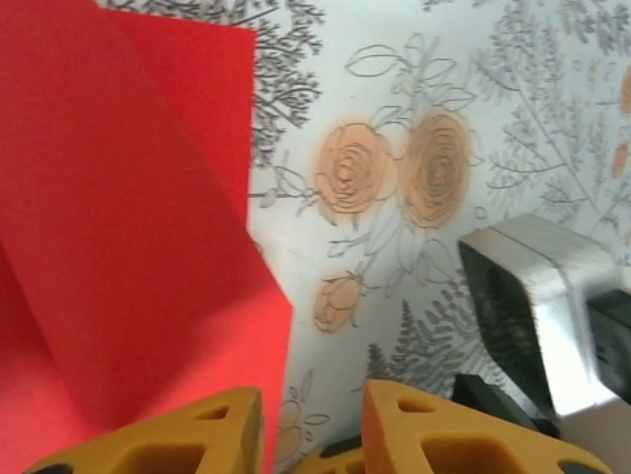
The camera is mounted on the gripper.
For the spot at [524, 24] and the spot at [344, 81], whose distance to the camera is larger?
the spot at [524, 24]
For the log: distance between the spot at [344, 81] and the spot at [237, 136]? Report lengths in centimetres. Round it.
4cm
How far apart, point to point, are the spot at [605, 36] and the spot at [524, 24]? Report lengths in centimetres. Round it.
8cm
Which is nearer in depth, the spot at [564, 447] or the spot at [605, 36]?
the spot at [564, 447]
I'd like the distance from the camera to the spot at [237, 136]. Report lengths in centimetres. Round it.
12cm
